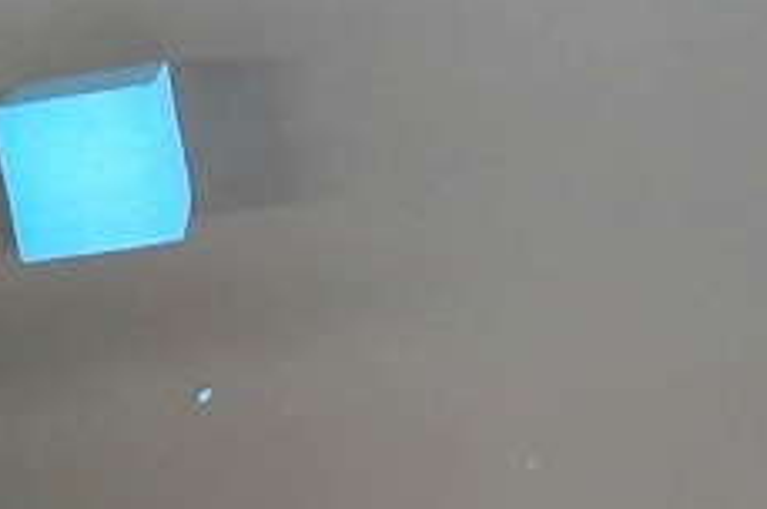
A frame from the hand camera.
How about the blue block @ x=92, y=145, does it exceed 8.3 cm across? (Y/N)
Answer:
N
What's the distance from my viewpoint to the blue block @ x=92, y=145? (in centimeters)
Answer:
46.6
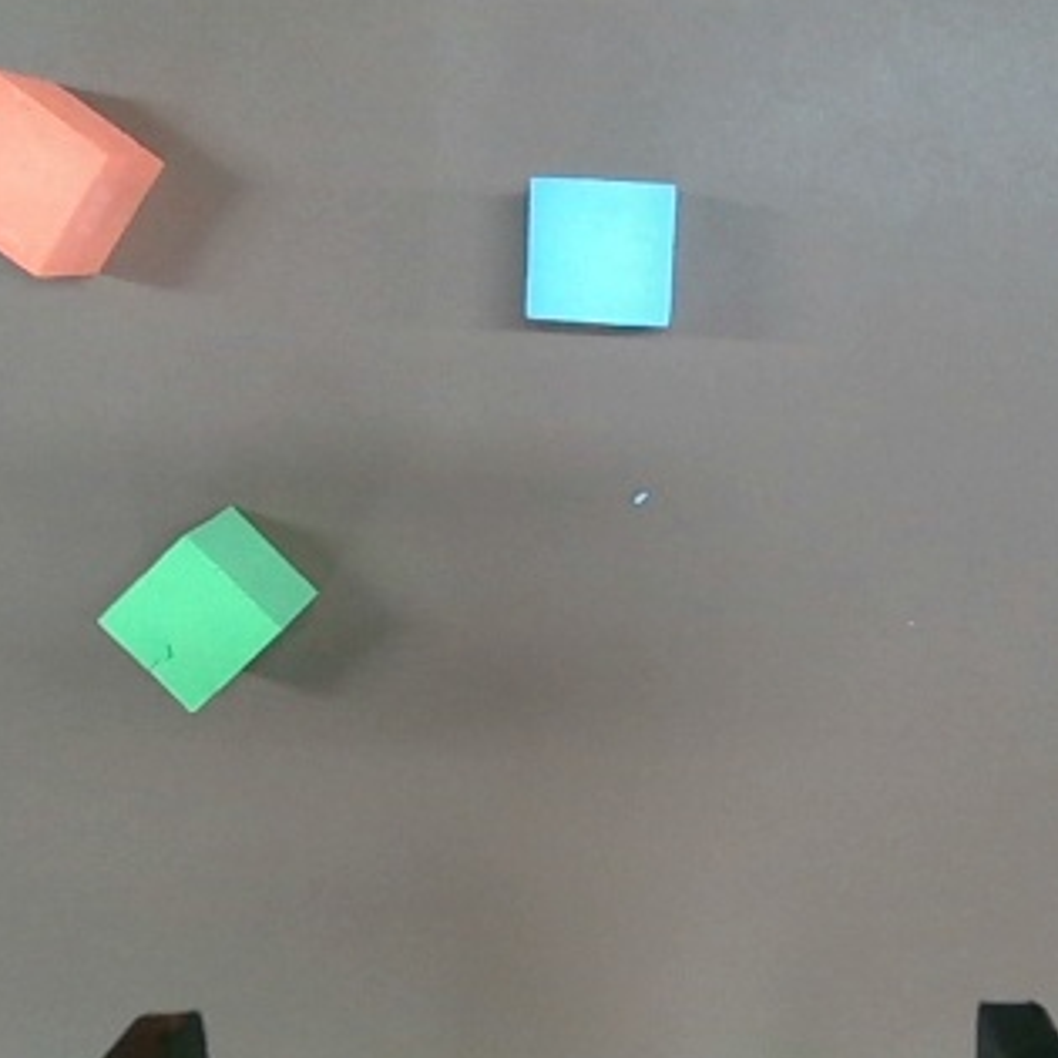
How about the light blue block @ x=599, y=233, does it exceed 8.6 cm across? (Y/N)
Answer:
N
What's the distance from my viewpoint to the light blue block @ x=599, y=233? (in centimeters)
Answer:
54.0
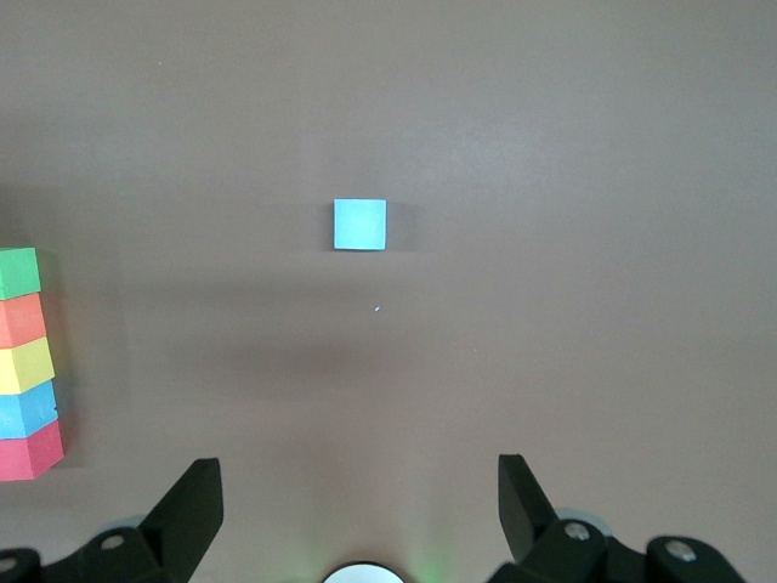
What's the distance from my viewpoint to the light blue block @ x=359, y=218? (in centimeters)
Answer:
55.6
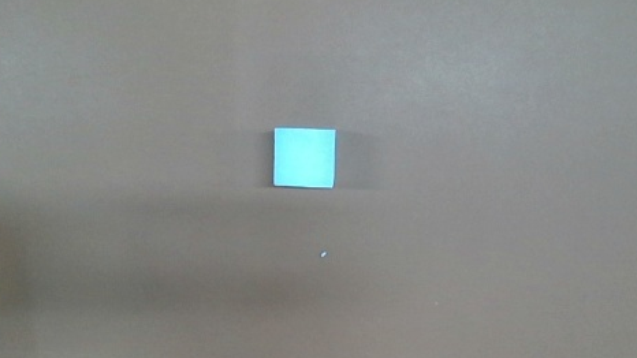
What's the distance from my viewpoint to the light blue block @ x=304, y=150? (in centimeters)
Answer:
53.4
